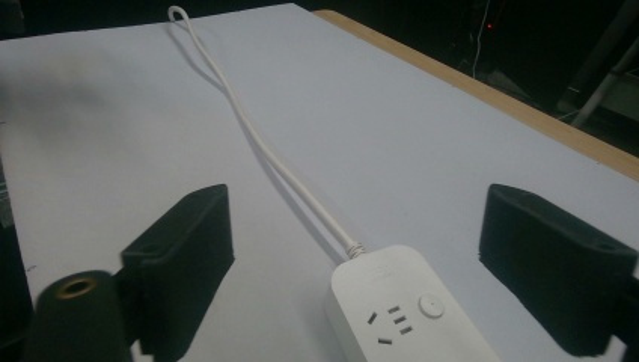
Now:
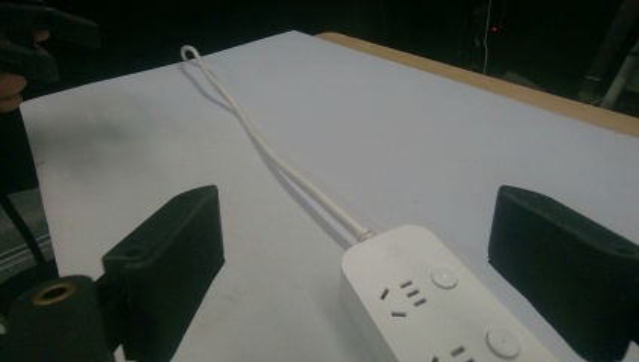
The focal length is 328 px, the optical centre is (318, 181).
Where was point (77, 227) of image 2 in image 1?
[46, 205]
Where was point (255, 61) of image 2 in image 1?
[249, 33]
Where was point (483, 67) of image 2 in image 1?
[473, 63]
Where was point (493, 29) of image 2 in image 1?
[488, 26]
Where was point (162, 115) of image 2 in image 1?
[144, 84]
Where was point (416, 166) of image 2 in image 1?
[408, 175]
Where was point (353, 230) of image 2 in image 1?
[343, 241]
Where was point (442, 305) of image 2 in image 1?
[427, 335]
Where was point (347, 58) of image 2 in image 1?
[346, 43]
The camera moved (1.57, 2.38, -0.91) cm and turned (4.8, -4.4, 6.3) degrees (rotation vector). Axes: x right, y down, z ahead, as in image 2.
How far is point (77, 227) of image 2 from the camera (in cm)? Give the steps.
In image 1: (46, 205)
Lens distortion: small
Corrected for the turn = (46, 205) rotated by (-4.8, 4.4, -6.3) degrees = (88, 258)
Disparity in y = 258 - 227 = 31 px
Pixels from centre = 258 - 181 = 77 px
Depth = (focal length × move down - pixels from centre × move ahead) / disparity = (328 × 2.38 - 77 × (-0.91)) / 31 = (780.64 - (-70.07)) / 31 = 850.71 / 31 = 27.4 cm
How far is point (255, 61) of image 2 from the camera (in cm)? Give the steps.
In image 1: (249, 33)
Lens distortion: small
Corrected for the turn = (249, 33) rotated by (-4.8, 4.4, -6.3) degrees = (263, 73)
Disparity in y = 73 - 61 = 12 px
Pixels from centre = 73 - 181 = -108 px
Depth = (focal length × move down - pixels from centre × move ahead) / disparity = (328 × 2.38 - (-108) × (-0.91)) / 12 = (780.64 - 98.28) / 12 = 682.36 / 12 = 56.9 cm
